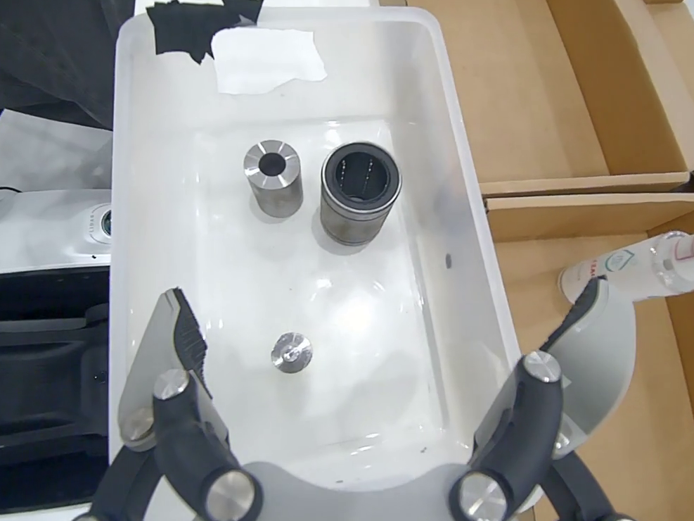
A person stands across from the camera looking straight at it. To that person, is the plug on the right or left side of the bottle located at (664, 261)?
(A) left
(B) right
(B)
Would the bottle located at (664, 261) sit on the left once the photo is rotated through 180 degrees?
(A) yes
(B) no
(A)
